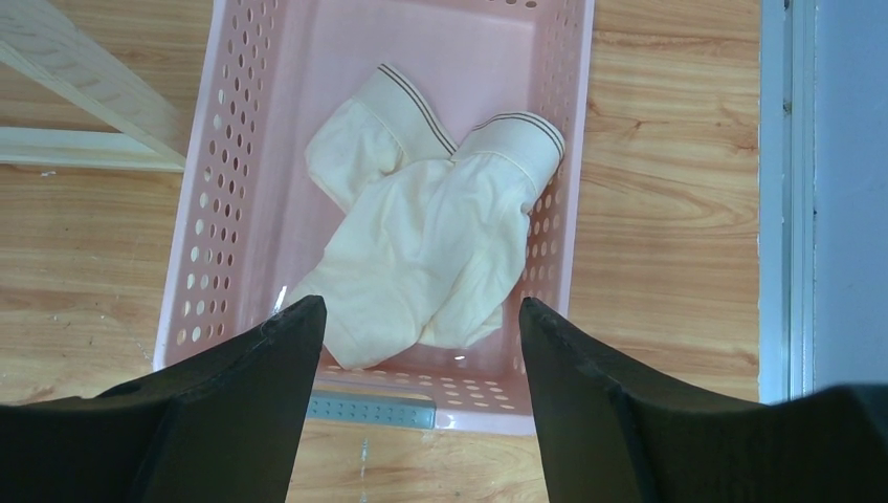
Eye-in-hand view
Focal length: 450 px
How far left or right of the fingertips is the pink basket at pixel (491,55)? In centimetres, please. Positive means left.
-4.4
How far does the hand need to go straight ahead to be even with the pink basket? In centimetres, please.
24.8
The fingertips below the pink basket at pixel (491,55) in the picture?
yes
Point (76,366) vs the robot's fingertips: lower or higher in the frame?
lower
